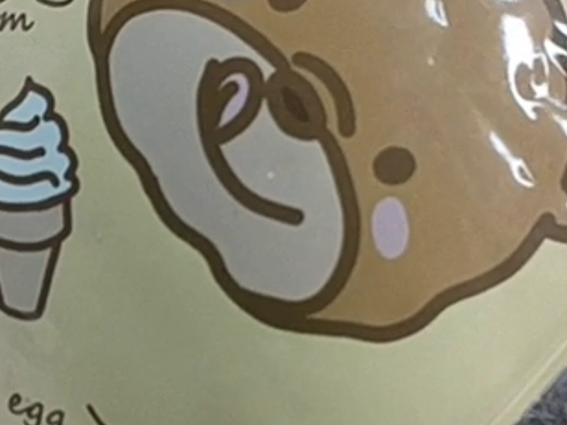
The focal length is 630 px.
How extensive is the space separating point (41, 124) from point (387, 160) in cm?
5.6

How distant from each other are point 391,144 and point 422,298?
0.02m

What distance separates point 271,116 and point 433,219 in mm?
27

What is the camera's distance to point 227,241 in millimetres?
92

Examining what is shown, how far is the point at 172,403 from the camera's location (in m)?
0.10

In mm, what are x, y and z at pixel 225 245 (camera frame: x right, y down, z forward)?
(-9, 5, 93)

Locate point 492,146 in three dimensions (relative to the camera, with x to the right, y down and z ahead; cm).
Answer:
(2.9, -0.9, 8.5)

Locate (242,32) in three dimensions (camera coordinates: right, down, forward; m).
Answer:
(-0.006, -0.027, 0.090)

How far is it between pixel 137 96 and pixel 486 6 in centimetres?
5.4

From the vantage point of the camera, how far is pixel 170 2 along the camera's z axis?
93mm

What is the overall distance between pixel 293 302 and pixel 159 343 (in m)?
0.02

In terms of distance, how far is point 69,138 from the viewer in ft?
0.32

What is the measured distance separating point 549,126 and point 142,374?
72 mm

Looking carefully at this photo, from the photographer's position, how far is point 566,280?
0.08 metres

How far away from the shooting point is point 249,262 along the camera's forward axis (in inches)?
3.63

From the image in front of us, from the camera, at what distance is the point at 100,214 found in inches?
3.78

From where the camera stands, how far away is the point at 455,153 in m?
0.09

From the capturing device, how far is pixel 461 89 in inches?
3.35
